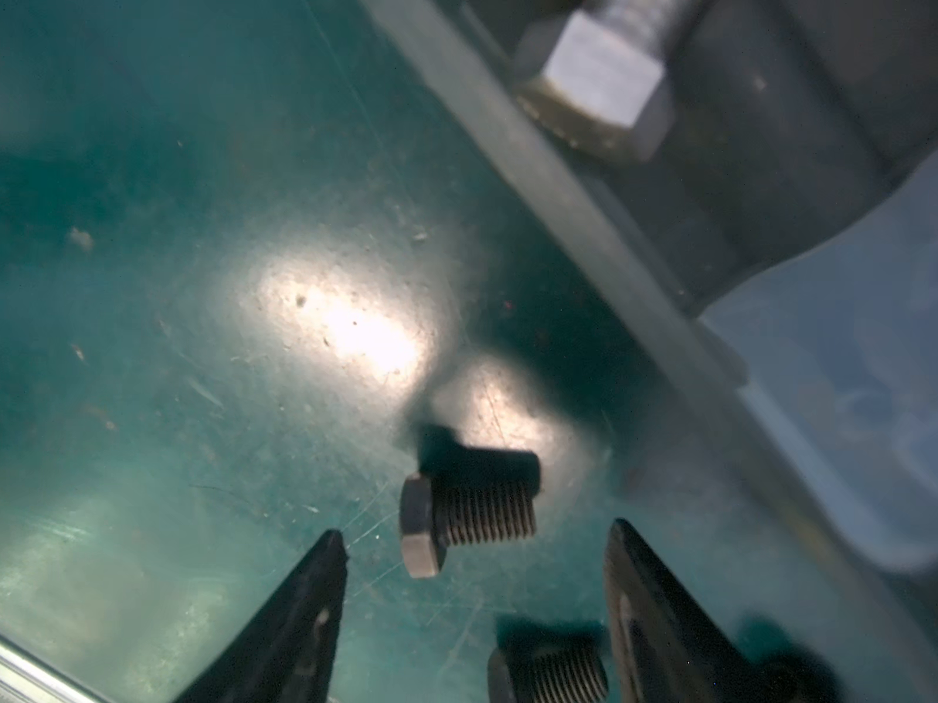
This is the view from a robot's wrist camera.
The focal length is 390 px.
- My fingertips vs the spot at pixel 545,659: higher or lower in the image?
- In the image, the fingertips appear higher than the spot at pixel 545,659.
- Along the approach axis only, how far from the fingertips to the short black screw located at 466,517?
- About 0.009m, forward only.
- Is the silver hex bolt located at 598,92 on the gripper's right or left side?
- Easy: right.
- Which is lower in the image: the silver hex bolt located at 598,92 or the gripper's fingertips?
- The gripper's fingertips are lower in the image.
